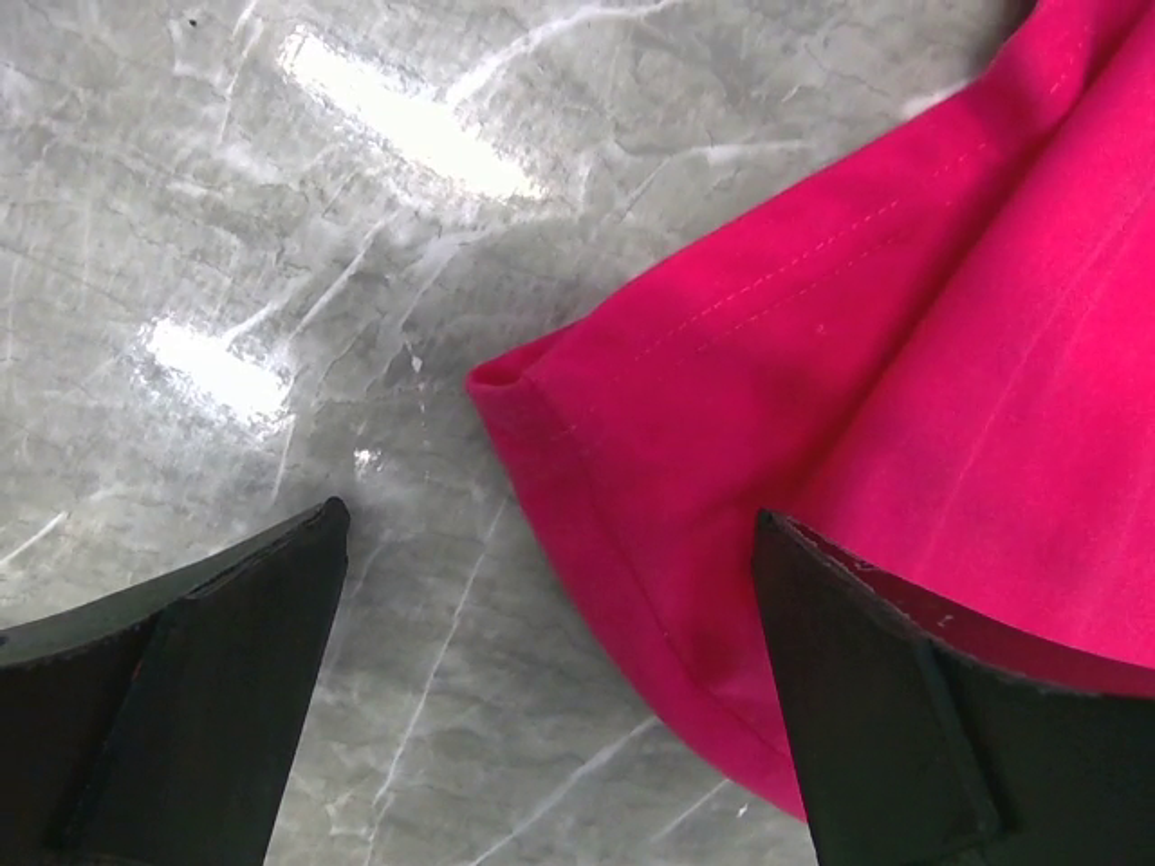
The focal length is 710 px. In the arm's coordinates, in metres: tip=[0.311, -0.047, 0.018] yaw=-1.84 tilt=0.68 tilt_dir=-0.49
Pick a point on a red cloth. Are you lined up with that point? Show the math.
Red cloth: pixel (899, 359)
Spot straight below the gripper: (543, 511)
Offset right in the image ≈ 0.079 m
Offset up in the image ≈ 0.034 m
Image right, in the arm's axes = (cos(yaw), sin(yaw)) = (cos(-1.84), sin(-1.84)) = (-0.266, -0.964)
Image up, in the arm's axes = (-sin(yaw), cos(yaw)) = (0.964, -0.266)
Move = offset right × image right + offset up × image up = 0.079 × (-0.266, -0.964) + 0.034 × (0.964, -0.266) = (0.012, -0.085) m
Target = tip + move = (0.311, -0.047) + (0.012, -0.085) = (0.323, -0.132) m
Distance to move = √(0.012² + (-0.085)²) = 0.086 m
Lined up (within 0.02 m)? 0.086 ≥ 0.02, so no
